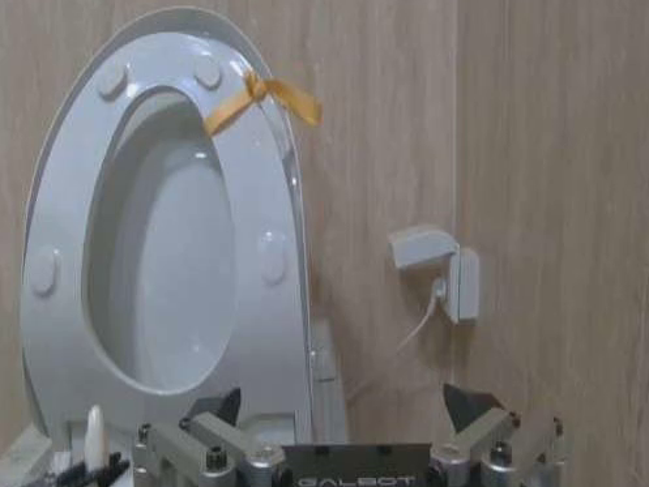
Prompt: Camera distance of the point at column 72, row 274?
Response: Looks like 0.534 metres.

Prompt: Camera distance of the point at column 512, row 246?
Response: Looks like 0.626 metres.

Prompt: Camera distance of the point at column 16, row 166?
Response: Looks like 0.889 metres.

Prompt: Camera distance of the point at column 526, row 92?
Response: Looks like 0.580 metres.

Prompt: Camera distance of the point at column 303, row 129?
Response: Looks like 0.883 metres.

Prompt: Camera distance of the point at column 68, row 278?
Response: Looks like 0.534 metres.

